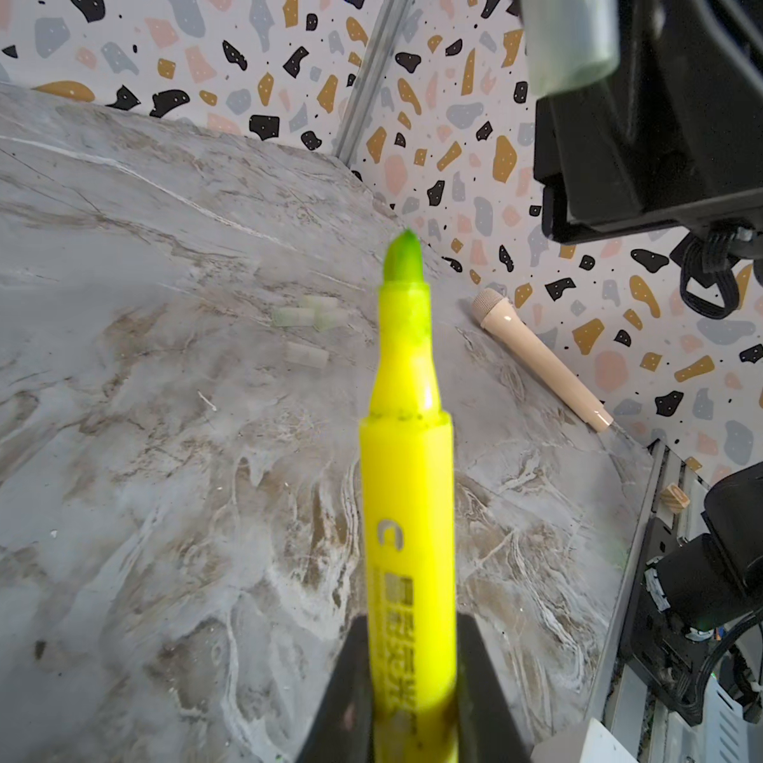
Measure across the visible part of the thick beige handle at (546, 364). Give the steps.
Real span ≈ 20.6 cm
Edges: (490, 309), (608, 426)
Apparent span = sqrt((608 - 490)^2 + (426 - 309)^2) = 166 px
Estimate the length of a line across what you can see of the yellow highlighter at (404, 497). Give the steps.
Real span ≈ 1.4 cm
Edges: (363, 498), (453, 496)
Apparent span = sqrt((453 - 363)^2 + (498 - 496)^2) = 90 px
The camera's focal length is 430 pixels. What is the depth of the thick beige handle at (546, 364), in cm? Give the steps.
Depth = focal length * real span / apparent span = 430 * 20.6 / 166 = 53.4 cm
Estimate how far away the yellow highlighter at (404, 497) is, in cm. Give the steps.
Depth = focal length * real span / apparent span = 430 * 1.4 / 90 = 6.7 cm
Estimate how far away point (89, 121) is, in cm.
44.0
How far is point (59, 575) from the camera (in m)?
0.191
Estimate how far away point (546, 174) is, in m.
0.142
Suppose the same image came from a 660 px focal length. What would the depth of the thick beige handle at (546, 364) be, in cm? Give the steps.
Depth = focal length * real span / apparent span = 660 * 20.6 / 166 = 81.9 cm
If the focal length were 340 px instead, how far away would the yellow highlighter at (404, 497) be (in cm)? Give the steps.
Depth = focal length * real span / apparent span = 340 * 1.4 / 90 = 5.3 cm
